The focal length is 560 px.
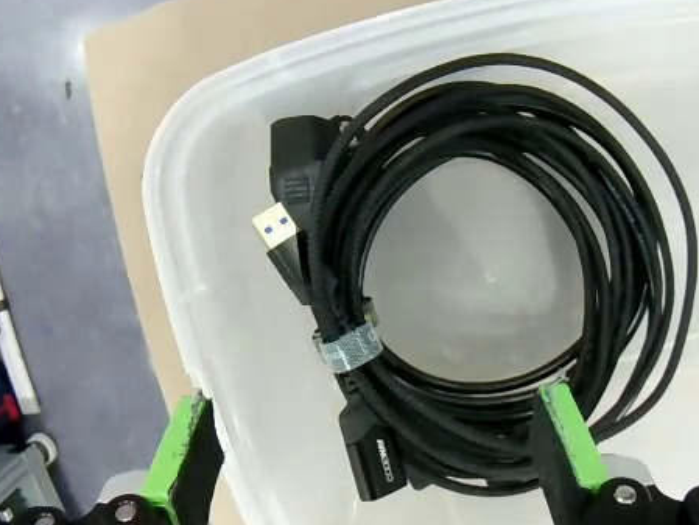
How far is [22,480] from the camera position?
1.19 meters

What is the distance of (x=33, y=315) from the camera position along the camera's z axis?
4.197 feet

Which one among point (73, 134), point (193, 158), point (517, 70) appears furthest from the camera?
point (73, 134)

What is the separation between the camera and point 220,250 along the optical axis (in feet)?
0.65

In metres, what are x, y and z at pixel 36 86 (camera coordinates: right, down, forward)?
(-0.765, -0.425, 1.182)

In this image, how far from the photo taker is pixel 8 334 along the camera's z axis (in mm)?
1261

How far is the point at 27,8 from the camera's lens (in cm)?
115.1

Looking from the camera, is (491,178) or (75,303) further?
(75,303)

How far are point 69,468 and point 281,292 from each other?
1.44m

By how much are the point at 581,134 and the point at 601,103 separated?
0.04 m

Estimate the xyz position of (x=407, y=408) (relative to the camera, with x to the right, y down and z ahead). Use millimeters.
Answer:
(20, 50, 189)

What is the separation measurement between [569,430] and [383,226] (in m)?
0.16

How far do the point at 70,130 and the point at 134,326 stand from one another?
48.7cm

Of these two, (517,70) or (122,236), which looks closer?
(517,70)

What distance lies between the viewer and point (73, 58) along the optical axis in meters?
1.16

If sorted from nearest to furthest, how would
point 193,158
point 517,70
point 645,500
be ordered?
point 645,500 → point 193,158 → point 517,70

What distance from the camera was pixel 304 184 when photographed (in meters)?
0.20

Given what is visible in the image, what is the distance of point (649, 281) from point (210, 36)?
0.24m

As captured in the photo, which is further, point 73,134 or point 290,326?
point 73,134

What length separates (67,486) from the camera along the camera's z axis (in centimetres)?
136.4

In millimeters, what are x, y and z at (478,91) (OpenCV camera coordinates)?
(49, -65, 205)

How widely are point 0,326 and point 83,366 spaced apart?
253mm

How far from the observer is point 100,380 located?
50.84 inches
